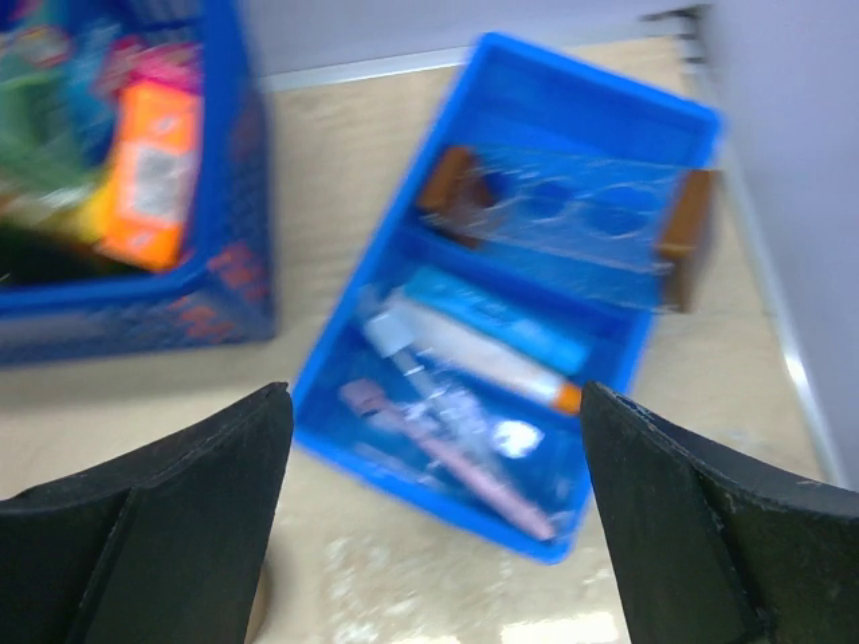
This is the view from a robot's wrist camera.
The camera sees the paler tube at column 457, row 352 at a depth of 39 cm.
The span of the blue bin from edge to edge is 20 cm.
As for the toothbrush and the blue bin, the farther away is the blue bin.
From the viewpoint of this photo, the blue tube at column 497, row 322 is 41 cm away.
